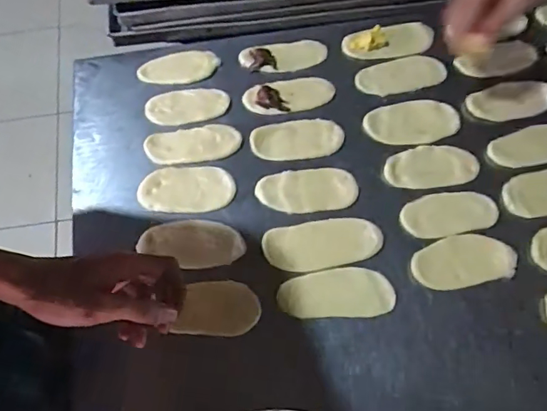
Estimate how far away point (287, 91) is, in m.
0.647
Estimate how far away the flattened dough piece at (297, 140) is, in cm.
62.3
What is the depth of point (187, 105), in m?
0.644
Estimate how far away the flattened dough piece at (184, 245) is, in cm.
56.8
